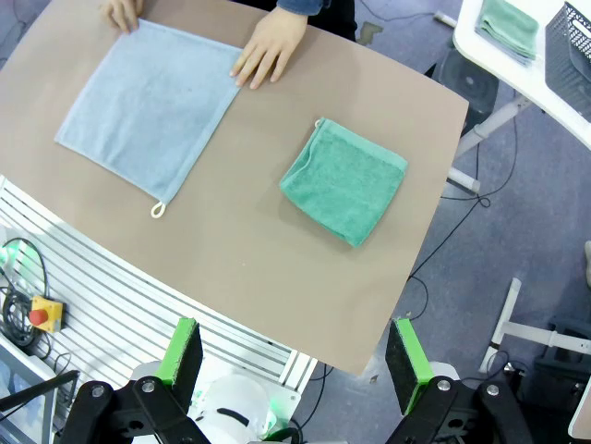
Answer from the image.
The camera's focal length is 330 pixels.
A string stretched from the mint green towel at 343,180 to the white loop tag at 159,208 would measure 33.4 centimeters.
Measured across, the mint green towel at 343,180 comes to 17.2 centimeters.
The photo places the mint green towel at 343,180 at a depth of 56.0 centimeters.
